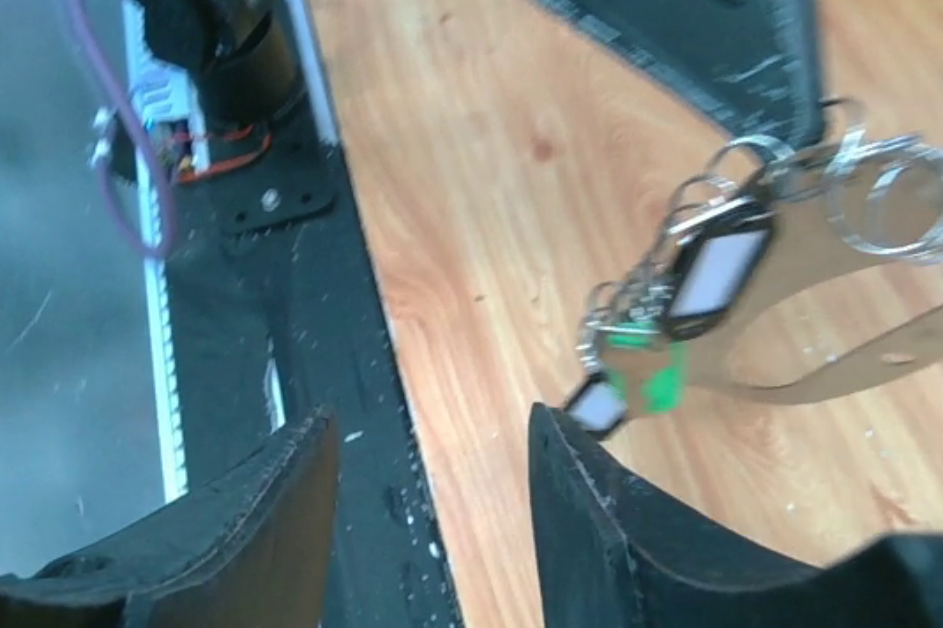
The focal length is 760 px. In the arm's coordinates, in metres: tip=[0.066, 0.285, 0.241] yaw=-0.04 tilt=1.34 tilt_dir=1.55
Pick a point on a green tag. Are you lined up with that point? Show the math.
Green tag: at (663, 388)
Going straight down, the gripper lands at: (478, 591)
Error right in the picture ≈ 0.064 m
Error up in the picture ≈ 0.031 m
Picture right, in the arm's axes = (cos(yaw), sin(yaw)) = (cos(-0.04), sin(-0.04)) = (0.999, -0.040)
Picture up, in the arm's axes = (-sin(yaw), cos(yaw)) = (0.040, 0.999)
Move = error right × picture right + error up × picture up = 0.064 × (0.999, -0.040) + 0.031 × (0.040, 0.999) = (0.065, 0.028) m
New position = tip + move = (0.066, 0.285) + (0.065, 0.028) = (0.131, 0.313) m
Distance to move = √(0.065² + 0.028²) = 0.071 m
Lined up (within 0.02 m)? 0.071 ≥ 0.02, so no
